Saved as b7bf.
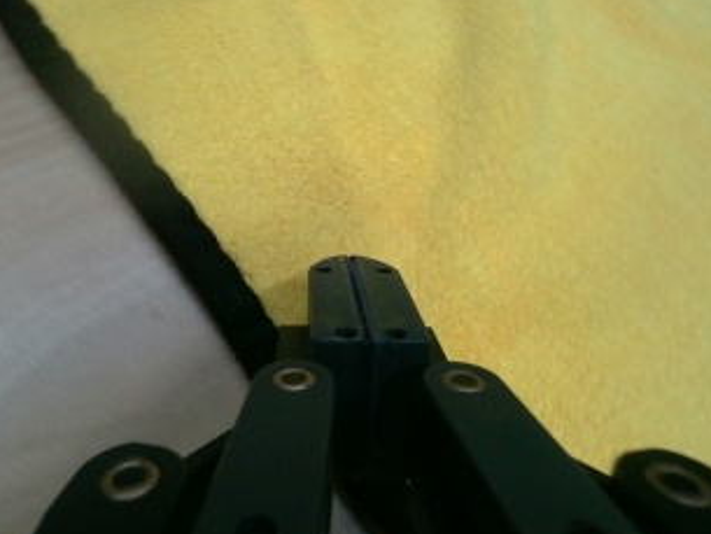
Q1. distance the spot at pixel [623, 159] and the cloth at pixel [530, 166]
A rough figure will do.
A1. About 39 millimetres

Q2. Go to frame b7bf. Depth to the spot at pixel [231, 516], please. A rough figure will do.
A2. About 48 millimetres

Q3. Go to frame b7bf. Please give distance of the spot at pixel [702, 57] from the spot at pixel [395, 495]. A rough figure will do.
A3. About 221 millimetres

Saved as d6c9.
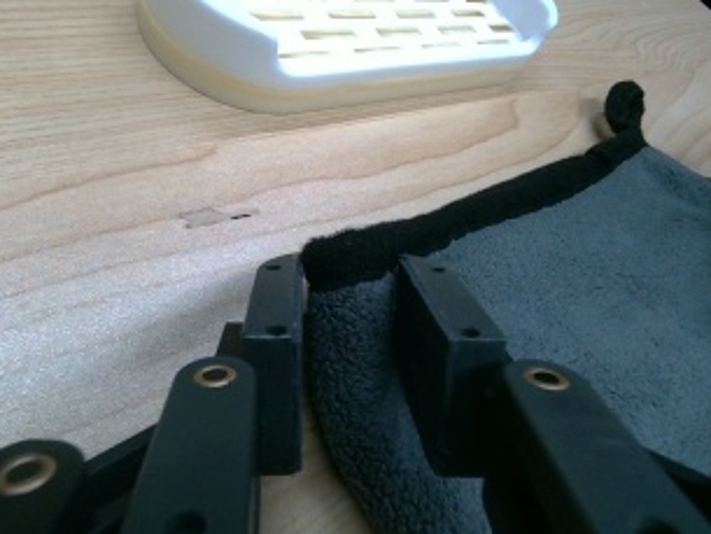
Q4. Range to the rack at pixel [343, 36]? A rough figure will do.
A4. About 164 millimetres

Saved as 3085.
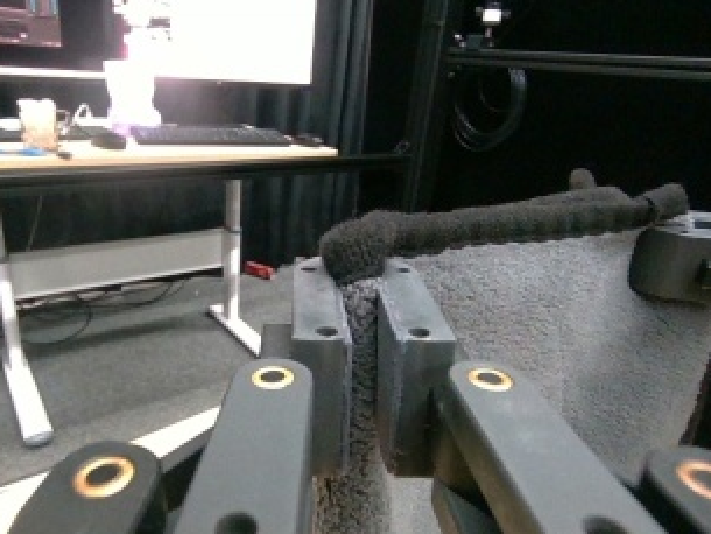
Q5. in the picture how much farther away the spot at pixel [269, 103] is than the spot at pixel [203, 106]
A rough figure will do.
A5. About 435 millimetres

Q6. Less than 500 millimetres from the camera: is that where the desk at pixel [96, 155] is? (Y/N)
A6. N

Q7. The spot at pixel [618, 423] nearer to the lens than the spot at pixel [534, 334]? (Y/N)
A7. N

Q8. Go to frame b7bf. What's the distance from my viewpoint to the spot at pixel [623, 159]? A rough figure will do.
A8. About 175 millimetres

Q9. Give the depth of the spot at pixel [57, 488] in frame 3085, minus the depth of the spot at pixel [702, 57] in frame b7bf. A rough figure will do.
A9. -165 millimetres

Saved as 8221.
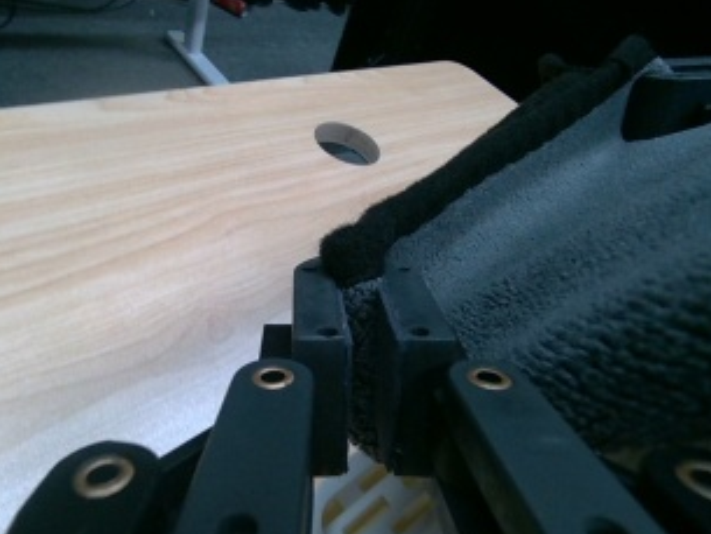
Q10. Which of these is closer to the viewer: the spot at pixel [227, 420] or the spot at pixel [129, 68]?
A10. The spot at pixel [227, 420]

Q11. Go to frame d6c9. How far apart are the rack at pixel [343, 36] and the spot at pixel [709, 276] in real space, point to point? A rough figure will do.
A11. About 152 millimetres

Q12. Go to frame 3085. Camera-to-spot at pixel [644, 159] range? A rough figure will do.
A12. About 1179 millimetres

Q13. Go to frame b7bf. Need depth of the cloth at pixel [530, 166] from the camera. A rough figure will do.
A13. About 158 millimetres

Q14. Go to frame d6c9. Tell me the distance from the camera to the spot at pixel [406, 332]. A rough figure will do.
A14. About 94 millimetres

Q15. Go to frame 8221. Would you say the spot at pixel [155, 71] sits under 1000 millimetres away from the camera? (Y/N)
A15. N

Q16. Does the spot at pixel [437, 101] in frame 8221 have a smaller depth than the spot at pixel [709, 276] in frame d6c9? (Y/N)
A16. N

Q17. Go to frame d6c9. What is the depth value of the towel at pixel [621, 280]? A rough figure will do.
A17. About 171 millimetres

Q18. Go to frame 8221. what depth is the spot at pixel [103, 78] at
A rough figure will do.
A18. About 1367 millimetres

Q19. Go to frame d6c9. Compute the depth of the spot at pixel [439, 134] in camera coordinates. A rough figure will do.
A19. About 180 millimetres

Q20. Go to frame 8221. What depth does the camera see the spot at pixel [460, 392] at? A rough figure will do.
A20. About 71 millimetres

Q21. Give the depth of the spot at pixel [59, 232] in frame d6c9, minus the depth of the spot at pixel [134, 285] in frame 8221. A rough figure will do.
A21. -118 millimetres

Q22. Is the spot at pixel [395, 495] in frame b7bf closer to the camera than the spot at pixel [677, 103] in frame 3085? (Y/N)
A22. Y

